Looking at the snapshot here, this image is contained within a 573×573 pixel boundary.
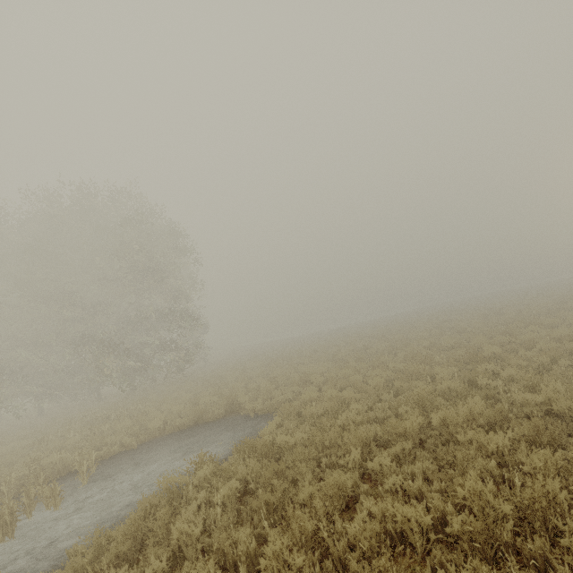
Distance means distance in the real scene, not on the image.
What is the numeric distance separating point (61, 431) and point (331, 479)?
15.7 metres

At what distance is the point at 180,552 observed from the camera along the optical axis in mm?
4617

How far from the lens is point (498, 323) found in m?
17.2

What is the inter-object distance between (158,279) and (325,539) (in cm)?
1889

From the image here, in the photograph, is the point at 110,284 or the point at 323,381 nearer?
the point at 323,381

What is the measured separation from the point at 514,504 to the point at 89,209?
86.8ft

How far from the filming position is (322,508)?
14.9ft

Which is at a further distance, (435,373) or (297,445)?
(435,373)

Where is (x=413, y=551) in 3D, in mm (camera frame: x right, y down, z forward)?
(1693, 3547, 3828)

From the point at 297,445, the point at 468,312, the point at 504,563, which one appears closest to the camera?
the point at 504,563

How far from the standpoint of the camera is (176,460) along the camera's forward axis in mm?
8844

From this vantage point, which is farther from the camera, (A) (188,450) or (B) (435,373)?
(B) (435,373)

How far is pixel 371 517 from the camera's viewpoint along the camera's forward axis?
418 cm

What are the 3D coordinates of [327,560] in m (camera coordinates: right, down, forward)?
(0.54, 3.62, 3.78)

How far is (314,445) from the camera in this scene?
264 inches

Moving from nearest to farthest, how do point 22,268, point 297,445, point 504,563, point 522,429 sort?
point 504,563
point 522,429
point 297,445
point 22,268

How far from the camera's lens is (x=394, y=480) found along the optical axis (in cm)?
505

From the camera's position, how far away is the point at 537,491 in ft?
11.8

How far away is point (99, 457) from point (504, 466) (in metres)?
12.2

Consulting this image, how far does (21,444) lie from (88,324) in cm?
791

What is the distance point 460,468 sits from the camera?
15.8ft

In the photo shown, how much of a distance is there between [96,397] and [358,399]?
22.8 meters

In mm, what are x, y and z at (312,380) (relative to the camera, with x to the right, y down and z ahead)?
(1188, 4355, 13336)
